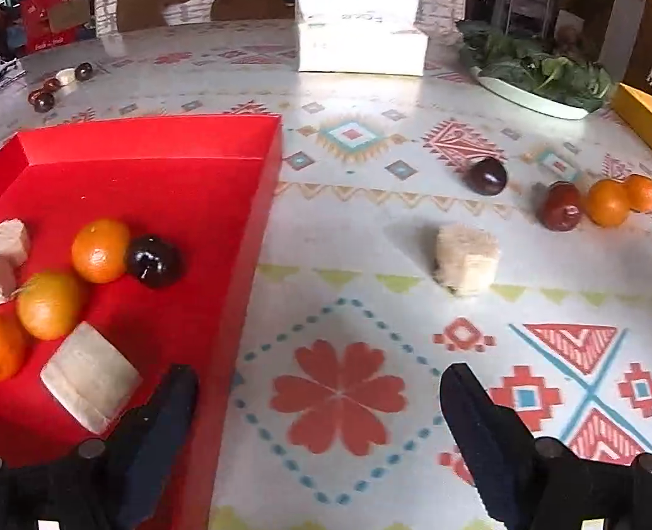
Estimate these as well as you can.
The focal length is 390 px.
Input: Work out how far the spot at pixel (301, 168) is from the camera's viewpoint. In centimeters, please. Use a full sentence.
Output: From the viewpoint of this photo, the spot at pixel (301, 168) is 25.4 centimeters away.
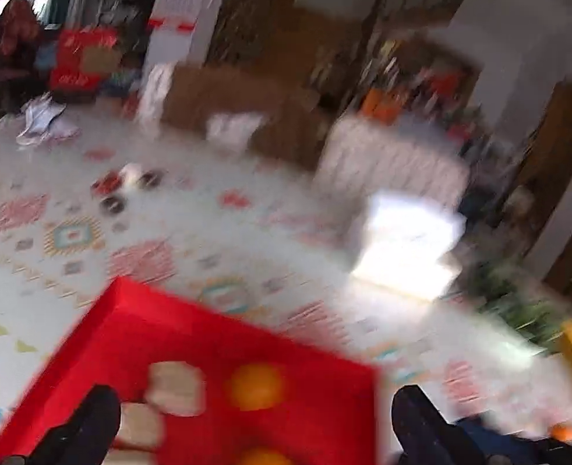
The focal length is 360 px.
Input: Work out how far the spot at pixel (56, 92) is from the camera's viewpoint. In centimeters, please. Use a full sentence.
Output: From the viewpoint of this photo, the spot at pixel (56, 92) is 214.1 centimeters away.
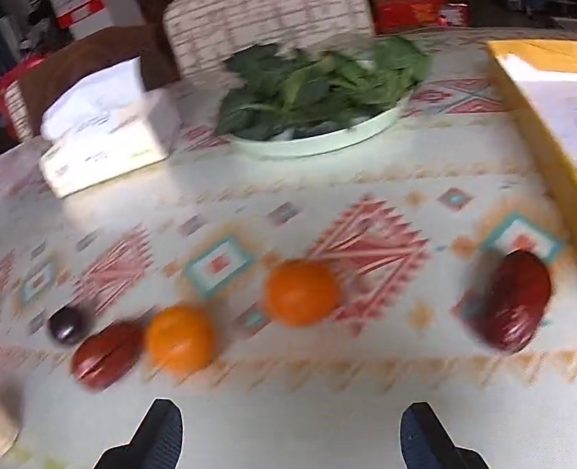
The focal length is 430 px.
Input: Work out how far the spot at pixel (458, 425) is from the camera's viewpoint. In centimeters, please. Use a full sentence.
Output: From the viewpoint of this photo, the spot at pixel (458, 425) is 14.8 centimeters away.
